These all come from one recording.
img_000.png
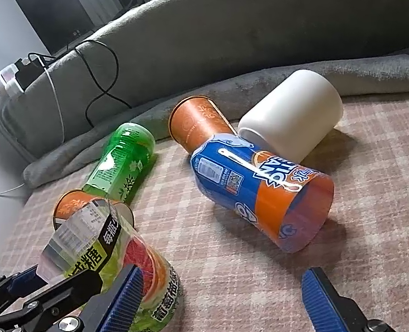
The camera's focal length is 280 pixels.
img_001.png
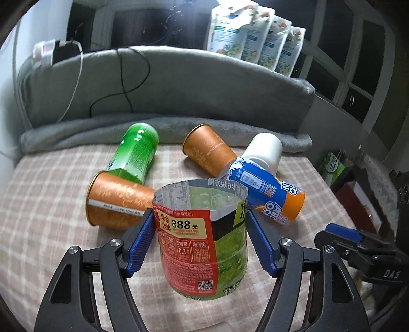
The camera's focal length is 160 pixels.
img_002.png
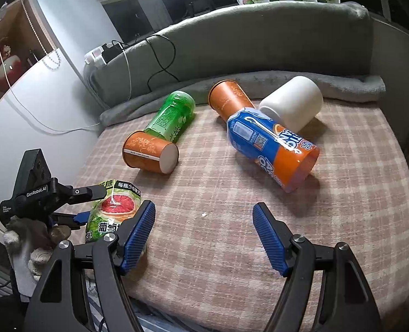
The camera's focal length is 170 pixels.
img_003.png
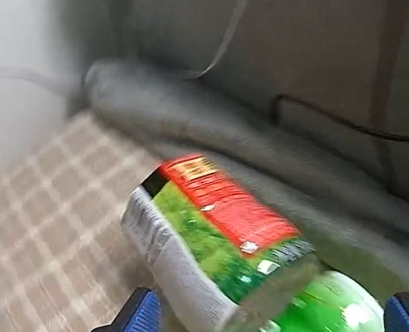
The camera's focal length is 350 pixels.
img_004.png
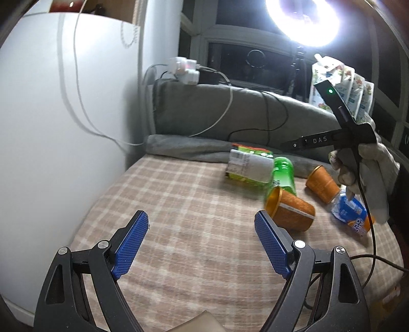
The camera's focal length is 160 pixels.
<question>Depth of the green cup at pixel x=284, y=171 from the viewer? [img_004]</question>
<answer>29.8 centimetres</answer>
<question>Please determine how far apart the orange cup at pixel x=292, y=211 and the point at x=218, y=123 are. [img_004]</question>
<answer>28.8 centimetres</answer>
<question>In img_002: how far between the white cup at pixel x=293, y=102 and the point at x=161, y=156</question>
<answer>20.5 centimetres</answer>
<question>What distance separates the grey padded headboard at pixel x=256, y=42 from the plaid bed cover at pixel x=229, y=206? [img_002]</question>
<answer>30.9 centimetres</answer>
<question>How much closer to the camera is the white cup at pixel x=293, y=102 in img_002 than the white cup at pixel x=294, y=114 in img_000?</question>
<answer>4.1 centimetres</answer>
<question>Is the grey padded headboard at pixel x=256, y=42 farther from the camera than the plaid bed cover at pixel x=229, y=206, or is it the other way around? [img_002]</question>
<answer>the grey padded headboard</answer>
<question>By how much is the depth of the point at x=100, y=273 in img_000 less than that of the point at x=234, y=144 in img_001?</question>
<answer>19.9 centimetres</answer>
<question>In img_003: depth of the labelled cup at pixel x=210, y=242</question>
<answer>16.2 centimetres</answer>
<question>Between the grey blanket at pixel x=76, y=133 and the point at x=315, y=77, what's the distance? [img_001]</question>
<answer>175.8 centimetres</answer>
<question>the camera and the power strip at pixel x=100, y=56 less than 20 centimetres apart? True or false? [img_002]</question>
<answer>false</answer>
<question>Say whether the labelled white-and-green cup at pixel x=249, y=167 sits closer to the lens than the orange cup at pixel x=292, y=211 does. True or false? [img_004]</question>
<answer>false</answer>
